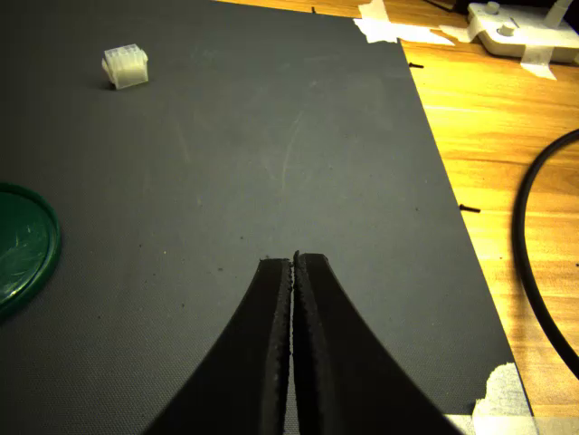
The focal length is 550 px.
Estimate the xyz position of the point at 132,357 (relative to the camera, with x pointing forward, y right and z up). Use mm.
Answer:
(249, -71, -63)

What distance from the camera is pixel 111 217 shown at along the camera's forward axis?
294mm

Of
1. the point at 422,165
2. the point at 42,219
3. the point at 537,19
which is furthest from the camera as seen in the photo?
the point at 537,19

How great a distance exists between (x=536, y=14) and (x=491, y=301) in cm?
27.8

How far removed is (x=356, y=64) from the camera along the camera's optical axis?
0.400m

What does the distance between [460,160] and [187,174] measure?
0.565 ft

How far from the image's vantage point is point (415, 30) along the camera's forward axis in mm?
435

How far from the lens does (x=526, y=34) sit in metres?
0.426

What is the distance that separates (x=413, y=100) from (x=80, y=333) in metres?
0.261

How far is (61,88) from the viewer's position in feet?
1.147

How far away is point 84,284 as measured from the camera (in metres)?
0.268

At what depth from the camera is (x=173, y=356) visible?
0.251 m

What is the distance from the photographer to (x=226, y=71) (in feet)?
1.245

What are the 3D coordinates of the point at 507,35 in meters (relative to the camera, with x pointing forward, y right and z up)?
(0.420, 0.165, 0.137)

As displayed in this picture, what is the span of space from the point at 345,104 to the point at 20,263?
0.221m

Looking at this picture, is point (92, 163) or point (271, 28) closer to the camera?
point (92, 163)

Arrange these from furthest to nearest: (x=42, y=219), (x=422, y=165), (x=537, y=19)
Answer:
(x=537, y=19)
(x=422, y=165)
(x=42, y=219)

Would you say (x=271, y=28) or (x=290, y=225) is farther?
(x=271, y=28)

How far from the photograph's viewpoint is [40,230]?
27.7 centimetres

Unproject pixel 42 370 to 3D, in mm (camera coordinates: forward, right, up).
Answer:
(241, -108, -66)

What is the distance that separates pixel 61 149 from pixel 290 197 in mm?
135

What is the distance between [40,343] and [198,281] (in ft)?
0.247
